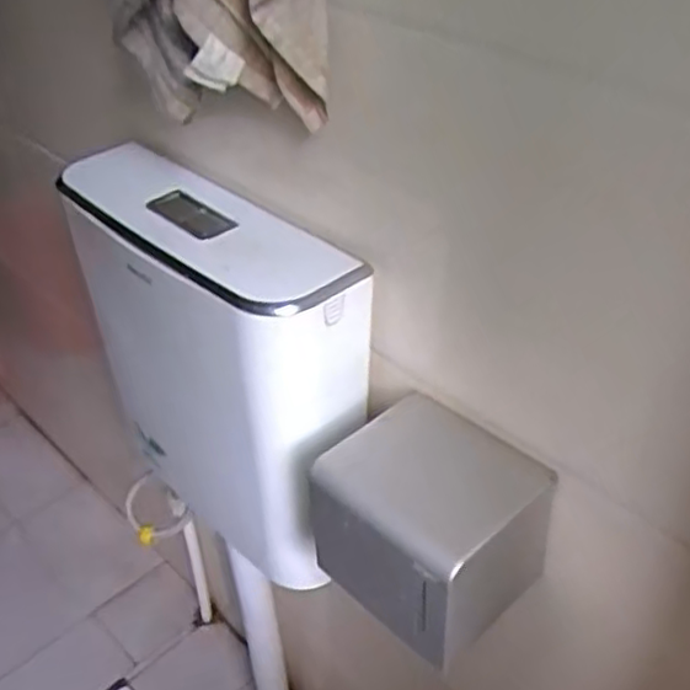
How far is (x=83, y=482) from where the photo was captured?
5.400 ft

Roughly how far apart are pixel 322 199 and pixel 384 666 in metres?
0.686

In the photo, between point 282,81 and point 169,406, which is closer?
point 282,81

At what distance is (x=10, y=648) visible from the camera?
53.60 inches

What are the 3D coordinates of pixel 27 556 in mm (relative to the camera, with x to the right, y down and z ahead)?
(-595, 397, 1514)

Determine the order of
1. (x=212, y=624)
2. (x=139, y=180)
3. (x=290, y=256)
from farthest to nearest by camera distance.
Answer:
(x=212, y=624) → (x=139, y=180) → (x=290, y=256)

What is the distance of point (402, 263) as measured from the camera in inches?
26.45

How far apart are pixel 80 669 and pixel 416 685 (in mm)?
580

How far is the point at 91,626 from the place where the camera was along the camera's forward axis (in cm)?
138.7

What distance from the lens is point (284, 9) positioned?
20.87 inches

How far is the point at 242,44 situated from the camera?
23.16 inches

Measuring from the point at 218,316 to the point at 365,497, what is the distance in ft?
0.622

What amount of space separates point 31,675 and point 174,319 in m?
0.901

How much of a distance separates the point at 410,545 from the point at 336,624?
0.622 m

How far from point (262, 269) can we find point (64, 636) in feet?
3.273

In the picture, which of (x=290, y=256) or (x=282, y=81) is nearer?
(x=282, y=81)

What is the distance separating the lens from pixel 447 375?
2.492 feet

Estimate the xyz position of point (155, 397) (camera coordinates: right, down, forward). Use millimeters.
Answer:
(-204, 57, 869)

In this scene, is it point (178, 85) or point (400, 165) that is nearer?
point (178, 85)

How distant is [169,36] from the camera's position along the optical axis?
605 millimetres

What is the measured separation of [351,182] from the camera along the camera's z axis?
2.402 ft

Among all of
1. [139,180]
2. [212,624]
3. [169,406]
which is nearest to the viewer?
[139,180]

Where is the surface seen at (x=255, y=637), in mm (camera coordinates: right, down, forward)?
(-132, 431, 1186)
